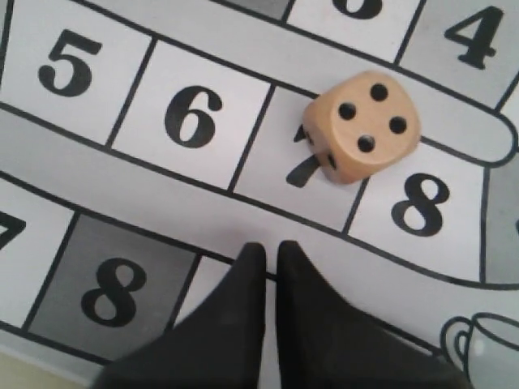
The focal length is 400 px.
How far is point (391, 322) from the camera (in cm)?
14.8
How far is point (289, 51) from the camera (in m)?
0.151
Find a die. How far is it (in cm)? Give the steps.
Location: (361, 126)
Endpoints: (311, 151), (411, 101)
Size in the image = √((411 − 311)² + (151 − 101)²) = 112 px
Physical size ≈ 3.7 cm
Depth = focal length × physical size ÷ size in the image = 400 × 3.7 ÷ 112 = 13.2 cm
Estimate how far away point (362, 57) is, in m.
0.152
